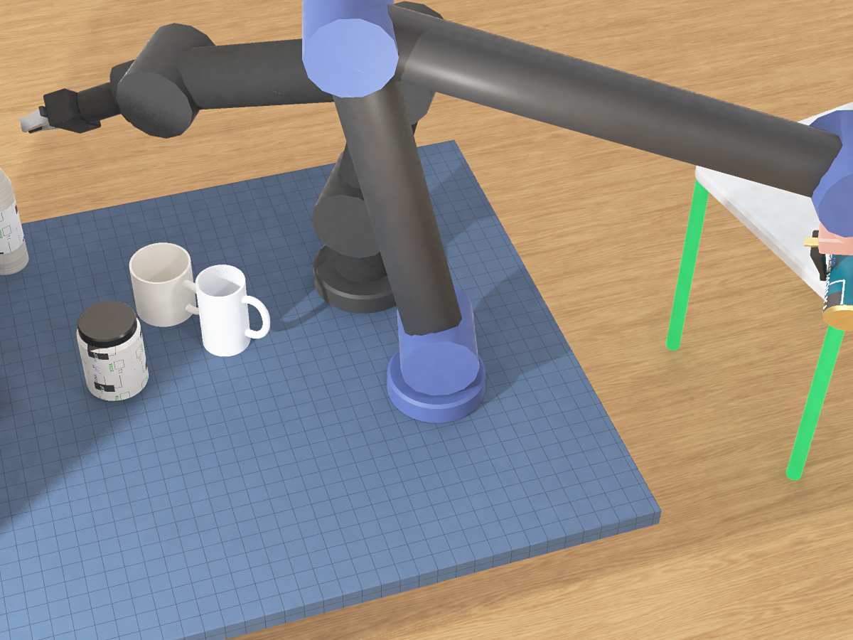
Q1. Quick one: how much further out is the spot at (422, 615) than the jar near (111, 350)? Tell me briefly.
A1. Depth difference is 62 centimeters.

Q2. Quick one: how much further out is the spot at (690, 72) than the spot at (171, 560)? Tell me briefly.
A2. Depth difference is 187 centimeters.

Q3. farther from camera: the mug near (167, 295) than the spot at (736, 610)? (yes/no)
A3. No.

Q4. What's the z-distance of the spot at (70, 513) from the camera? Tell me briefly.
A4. I'd say 184 centimeters.

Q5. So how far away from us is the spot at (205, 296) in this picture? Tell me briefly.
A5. 196 centimeters.

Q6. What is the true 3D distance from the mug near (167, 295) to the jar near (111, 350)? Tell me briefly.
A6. Looks like 16 centimeters.

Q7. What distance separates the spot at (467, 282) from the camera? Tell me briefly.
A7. Depth: 215 centimeters.

